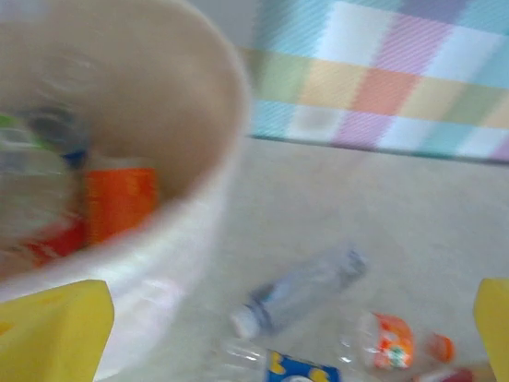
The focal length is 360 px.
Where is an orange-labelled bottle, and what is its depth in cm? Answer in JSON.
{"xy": [120, 202], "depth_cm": 30.7}
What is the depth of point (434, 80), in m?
0.56
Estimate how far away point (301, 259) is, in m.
0.49
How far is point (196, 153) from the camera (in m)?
0.37
